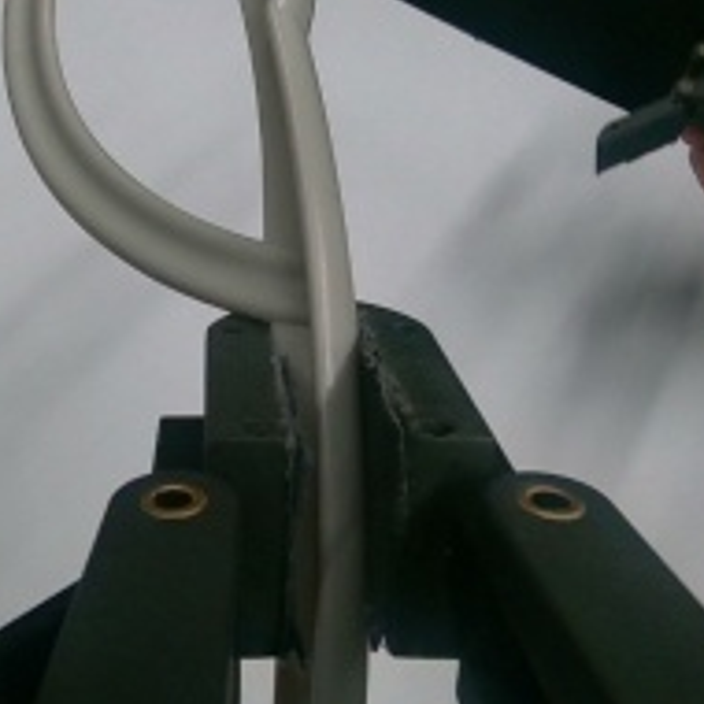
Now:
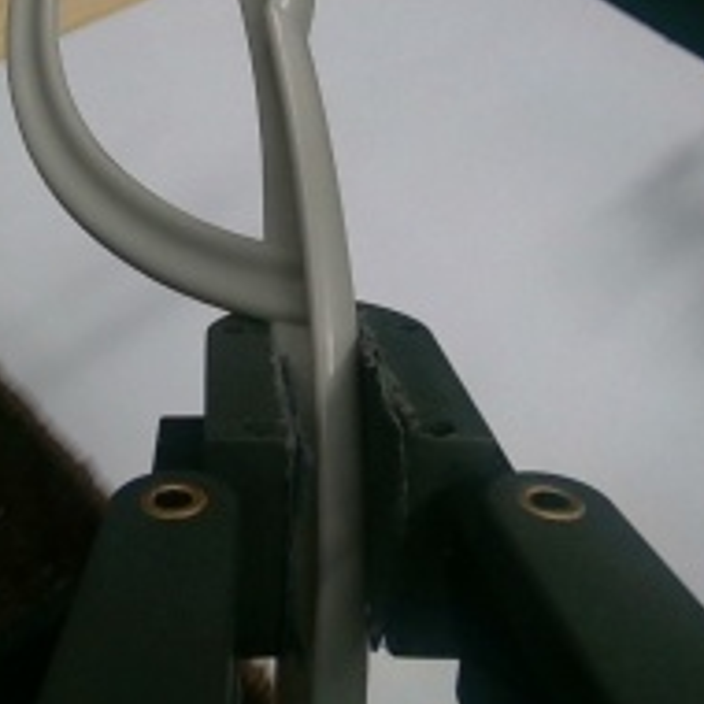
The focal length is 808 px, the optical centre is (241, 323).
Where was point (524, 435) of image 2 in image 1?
hidden
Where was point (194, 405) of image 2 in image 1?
out of view
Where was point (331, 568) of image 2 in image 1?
on the gripper
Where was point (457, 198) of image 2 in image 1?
hidden
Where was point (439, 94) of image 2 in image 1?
[219, 149]
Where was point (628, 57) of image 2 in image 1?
[436, 67]
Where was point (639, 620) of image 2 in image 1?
on the gripper
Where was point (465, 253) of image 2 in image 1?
hidden
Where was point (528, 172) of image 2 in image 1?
hidden
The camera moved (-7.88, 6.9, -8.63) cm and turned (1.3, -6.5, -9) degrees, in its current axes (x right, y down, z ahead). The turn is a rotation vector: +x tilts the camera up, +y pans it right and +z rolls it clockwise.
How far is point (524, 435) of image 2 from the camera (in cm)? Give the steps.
Match in image 1: hidden, so can't triangulate
Depth ≈ 39.0 cm
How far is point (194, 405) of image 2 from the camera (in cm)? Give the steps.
Match in image 1: out of view, so can't triangulate
Depth ≈ 36.6 cm
